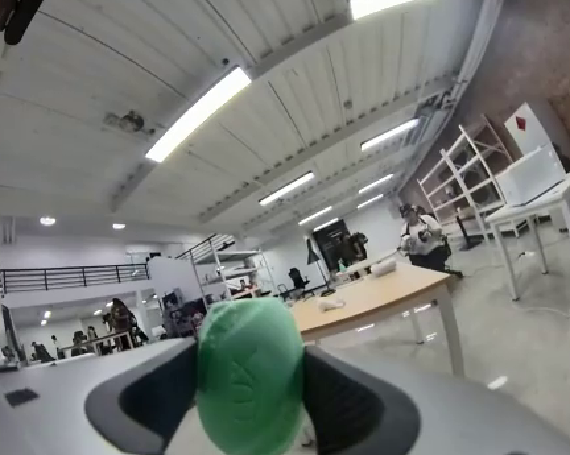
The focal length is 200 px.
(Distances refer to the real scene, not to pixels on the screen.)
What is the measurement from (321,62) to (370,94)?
4.030 feet

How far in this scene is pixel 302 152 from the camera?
3.589 m

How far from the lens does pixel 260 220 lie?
5.760 meters

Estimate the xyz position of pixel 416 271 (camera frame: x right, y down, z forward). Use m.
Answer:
(0.806, 0.249, 1.118)

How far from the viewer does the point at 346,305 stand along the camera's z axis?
1092 millimetres

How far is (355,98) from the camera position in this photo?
2.769 meters

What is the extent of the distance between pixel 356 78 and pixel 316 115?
779 millimetres

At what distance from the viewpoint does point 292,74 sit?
6.558ft

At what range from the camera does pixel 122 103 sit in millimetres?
1325

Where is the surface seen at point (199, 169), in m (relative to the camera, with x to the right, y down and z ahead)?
(-1.293, -0.924, 2.857)

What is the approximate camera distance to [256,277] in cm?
480.7

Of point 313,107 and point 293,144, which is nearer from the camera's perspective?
point 313,107

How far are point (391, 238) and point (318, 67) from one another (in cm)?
547.4

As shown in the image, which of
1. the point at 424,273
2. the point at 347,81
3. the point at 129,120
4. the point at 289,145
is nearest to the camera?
the point at 424,273

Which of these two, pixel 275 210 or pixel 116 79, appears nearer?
pixel 116 79

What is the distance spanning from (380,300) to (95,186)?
3293 mm

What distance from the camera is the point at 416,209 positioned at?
2814mm

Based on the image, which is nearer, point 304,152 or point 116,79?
point 116,79

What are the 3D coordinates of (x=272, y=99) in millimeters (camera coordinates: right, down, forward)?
(-111, -1570, 2243)

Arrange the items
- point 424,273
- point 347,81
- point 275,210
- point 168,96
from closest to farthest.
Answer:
point 424,273
point 168,96
point 347,81
point 275,210

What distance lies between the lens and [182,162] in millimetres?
2543

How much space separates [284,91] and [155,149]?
1634mm

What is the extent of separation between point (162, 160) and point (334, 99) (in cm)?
243.6
